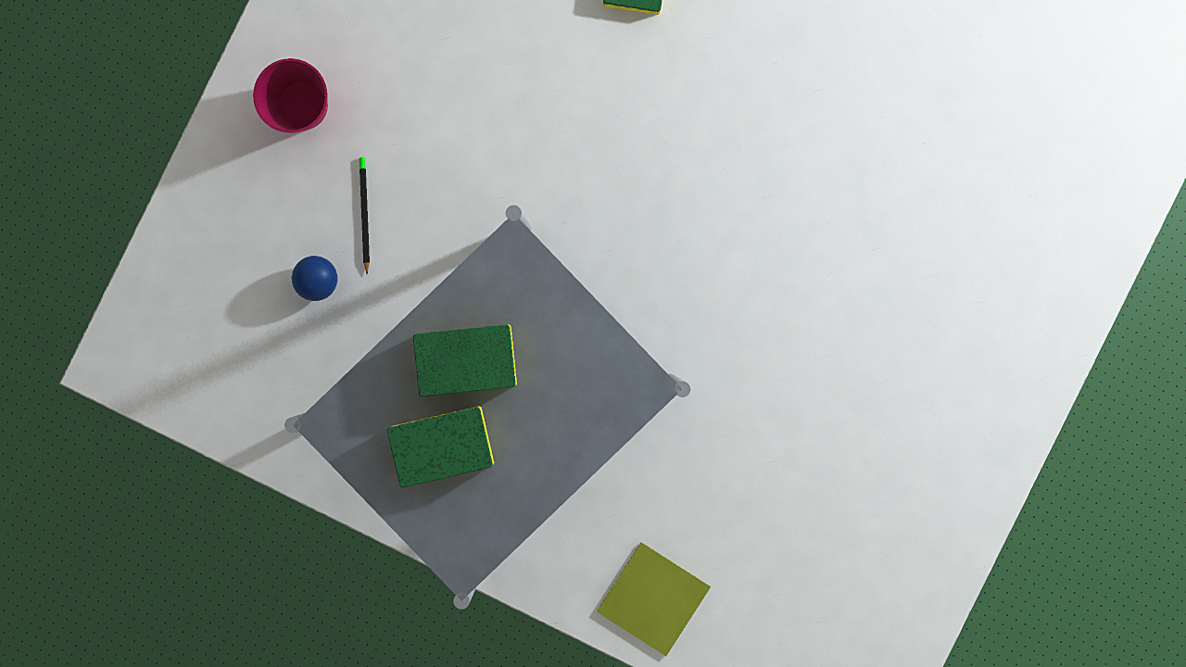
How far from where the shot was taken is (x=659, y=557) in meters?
2.140

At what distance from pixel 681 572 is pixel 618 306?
345 mm

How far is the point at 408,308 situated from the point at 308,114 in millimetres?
275

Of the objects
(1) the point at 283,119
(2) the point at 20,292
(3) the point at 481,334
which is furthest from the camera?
(2) the point at 20,292

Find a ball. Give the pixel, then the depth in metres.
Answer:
[314,278], 2.088 metres

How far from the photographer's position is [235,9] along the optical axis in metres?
2.985

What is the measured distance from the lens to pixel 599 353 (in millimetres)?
1855

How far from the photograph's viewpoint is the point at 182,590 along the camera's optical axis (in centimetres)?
299.0

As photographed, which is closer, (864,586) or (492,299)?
(492,299)

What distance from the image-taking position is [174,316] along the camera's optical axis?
2.145 m

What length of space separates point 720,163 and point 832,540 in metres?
0.497

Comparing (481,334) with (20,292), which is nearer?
(481,334)

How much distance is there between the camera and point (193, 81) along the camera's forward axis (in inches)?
117.55

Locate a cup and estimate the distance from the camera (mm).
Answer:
(291,95), 2140 mm

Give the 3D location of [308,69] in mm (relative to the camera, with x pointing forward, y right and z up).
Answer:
(2070, -347, 322)

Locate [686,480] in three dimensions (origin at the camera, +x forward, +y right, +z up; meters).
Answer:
(2.146, 0.118, -0.186)

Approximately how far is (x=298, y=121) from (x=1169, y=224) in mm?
1626

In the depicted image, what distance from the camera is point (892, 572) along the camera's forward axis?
7.043 ft

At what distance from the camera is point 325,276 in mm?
2094
